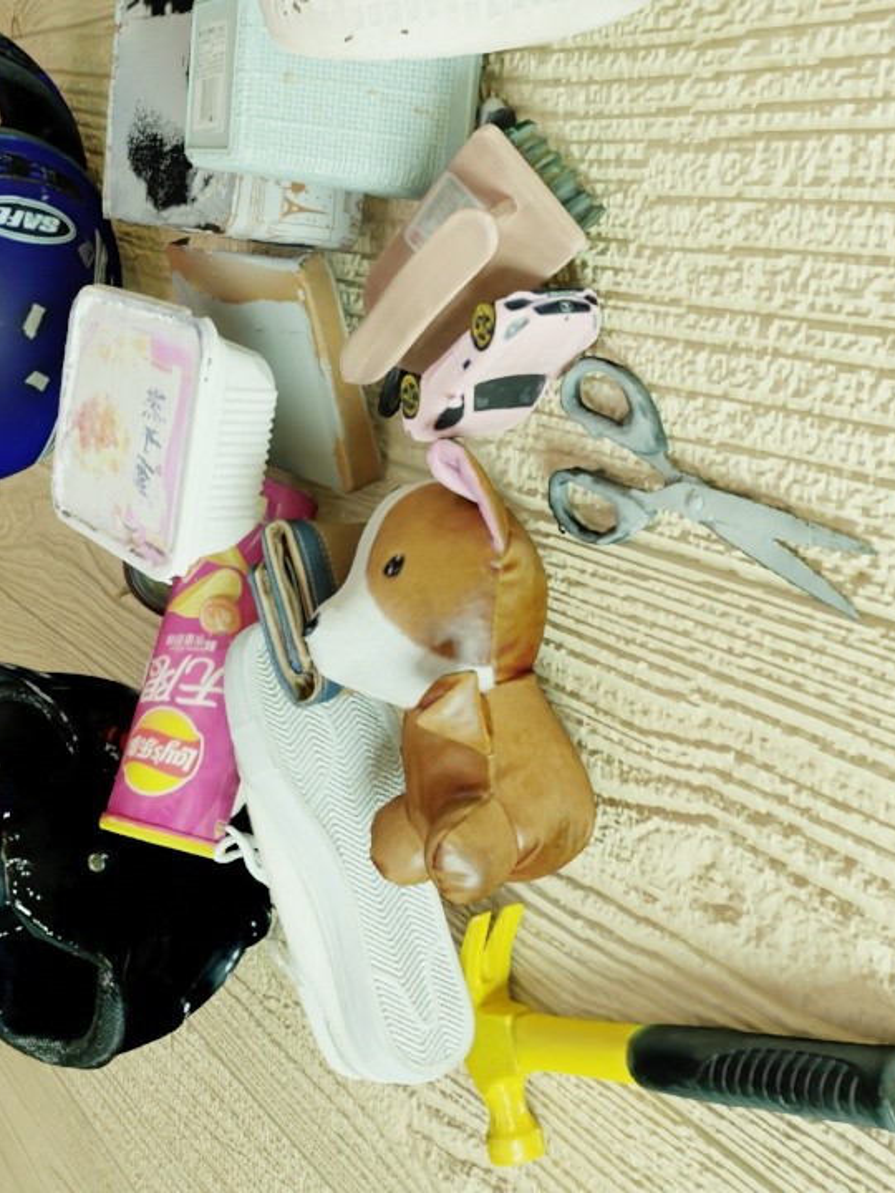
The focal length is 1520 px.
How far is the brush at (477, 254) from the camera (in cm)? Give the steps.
Edge pixels: (341, 375), (557, 196)
Real span parallel to the image plane ~ 12.3 cm
Span in pixels = sqrt((557 - 341)**2 + (375 - 196)**2) = 281 px
Distance = focal length * real span / span in pixels = 1520 * 12.3 / 281 = 66.5 cm
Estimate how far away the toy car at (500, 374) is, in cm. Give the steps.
Edge pixels: (418, 441), (583, 290)
Real span parallel to the image plane ~ 9.8 cm
Span in pixels = sqrt((583 - 418)**2 + (441 - 290)**2) = 224 px
Distance = focal length * real span / span in pixels = 1520 * 9.8 / 224 = 66.5 cm
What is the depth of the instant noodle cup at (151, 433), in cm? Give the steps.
Edge pixels: (159, 299), (159, 580)
Real span parallel to the image plane ~ 15.2 cm
Span in pixels = 580 - 299 = 281 px
Distance = focal length * real span / span in pixels = 1520 * 15.2 / 281 = 82.2 cm
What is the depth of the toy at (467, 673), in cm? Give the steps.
Edge pixels: (431, 444), (561, 870)
Real span parallel to the image plane ~ 20.3 cm
Span in pixels = sqrt((561 - 431)**2 + (870 - 444)**2) = 445 px
Distance = focal length * real span / span in pixels = 1520 * 20.3 / 445 = 69.3 cm
